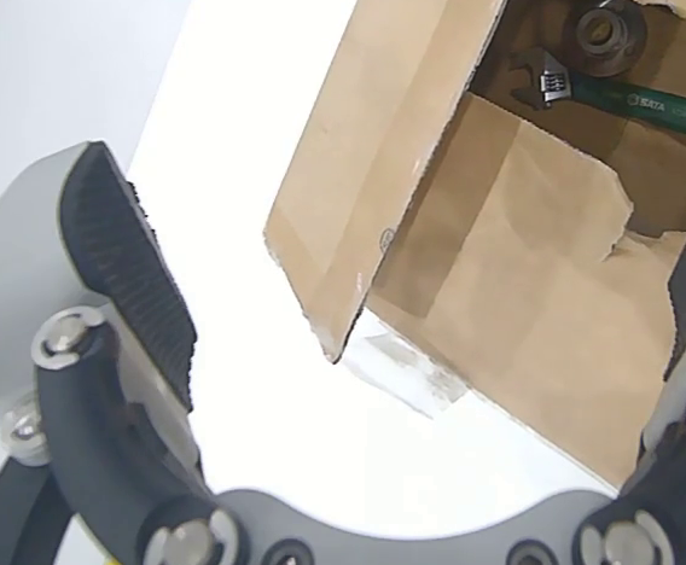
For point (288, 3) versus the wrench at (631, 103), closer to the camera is the wrench at (631, 103).
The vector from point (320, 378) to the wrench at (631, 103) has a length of 33.5 centimetres.
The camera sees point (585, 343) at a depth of 23.9 centimetres.
